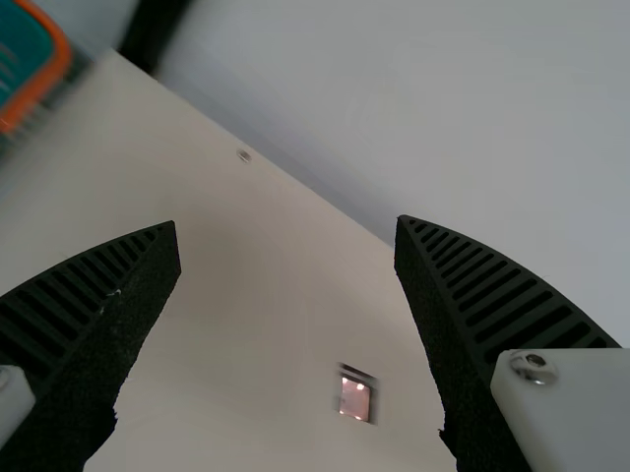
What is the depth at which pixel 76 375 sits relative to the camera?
7.7 centimetres

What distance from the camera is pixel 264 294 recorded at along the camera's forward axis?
0.402m

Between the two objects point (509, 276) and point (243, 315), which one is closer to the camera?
point (509, 276)

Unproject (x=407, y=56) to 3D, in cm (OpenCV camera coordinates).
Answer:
(9.9, -18.7, 41.1)

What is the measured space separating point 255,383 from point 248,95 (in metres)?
0.329

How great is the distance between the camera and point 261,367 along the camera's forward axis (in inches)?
14.48

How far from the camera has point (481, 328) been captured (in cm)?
8.3

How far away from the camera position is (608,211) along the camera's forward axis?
0.507 m

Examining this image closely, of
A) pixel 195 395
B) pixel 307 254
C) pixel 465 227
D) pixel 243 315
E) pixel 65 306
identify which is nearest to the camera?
pixel 65 306

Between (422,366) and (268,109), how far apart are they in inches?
15.80

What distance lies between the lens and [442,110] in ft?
1.486

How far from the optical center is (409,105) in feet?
1.490

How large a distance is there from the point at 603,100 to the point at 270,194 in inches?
15.22

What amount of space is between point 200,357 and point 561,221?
50.6 centimetres

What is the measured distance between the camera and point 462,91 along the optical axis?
0.432 metres

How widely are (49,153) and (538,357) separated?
14.43 inches

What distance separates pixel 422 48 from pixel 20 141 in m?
0.384

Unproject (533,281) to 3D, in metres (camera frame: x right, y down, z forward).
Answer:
(0.053, 0.013, 0.093)

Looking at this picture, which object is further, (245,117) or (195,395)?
(245,117)

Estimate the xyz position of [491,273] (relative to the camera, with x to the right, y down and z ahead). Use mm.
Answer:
(46, 11, 100)

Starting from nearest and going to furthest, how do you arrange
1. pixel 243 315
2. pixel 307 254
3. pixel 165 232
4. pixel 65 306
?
pixel 65 306
pixel 165 232
pixel 243 315
pixel 307 254

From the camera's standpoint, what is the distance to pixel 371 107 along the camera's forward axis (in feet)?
1.516

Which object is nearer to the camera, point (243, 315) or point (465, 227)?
point (243, 315)
